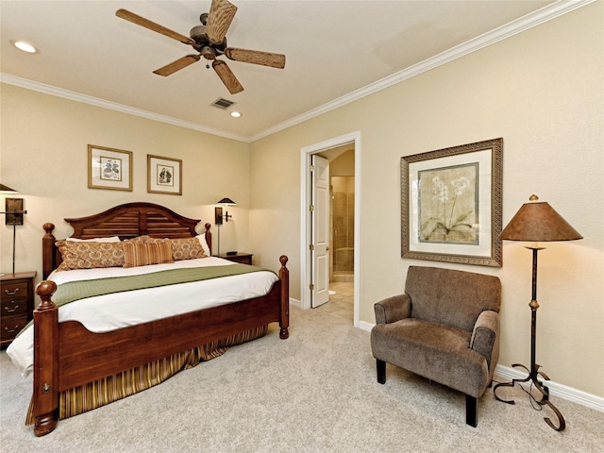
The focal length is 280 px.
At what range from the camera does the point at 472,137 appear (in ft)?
8.39

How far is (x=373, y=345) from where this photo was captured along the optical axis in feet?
7.42

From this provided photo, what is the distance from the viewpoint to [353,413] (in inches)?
75.4

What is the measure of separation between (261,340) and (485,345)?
215 centimetres

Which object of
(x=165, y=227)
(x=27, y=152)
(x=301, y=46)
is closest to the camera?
(x=301, y=46)

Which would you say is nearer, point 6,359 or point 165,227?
point 6,359

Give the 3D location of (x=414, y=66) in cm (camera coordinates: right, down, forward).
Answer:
(116, -165, 289)

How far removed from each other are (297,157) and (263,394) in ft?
10.6

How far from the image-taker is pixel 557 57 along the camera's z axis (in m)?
2.13

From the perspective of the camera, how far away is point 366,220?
3.41m

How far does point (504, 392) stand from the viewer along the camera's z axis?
2162 millimetres

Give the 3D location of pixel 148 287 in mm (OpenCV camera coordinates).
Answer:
(-1248, 495, 2279)

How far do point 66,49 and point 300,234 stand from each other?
10.7ft

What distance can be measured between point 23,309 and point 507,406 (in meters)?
4.40

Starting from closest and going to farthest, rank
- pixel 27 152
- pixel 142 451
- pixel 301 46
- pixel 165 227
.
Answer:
pixel 142 451
pixel 301 46
pixel 27 152
pixel 165 227

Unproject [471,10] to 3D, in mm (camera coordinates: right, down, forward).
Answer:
(1304, -1661, 2156)

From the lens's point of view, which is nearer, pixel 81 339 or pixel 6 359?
pixel 81 339

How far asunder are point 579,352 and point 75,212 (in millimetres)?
5299

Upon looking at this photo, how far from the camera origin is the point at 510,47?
2.34m

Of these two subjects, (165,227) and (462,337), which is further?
(165,227)

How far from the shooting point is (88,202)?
12.1 feet

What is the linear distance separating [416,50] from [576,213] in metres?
1.92

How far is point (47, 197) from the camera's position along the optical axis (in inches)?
134
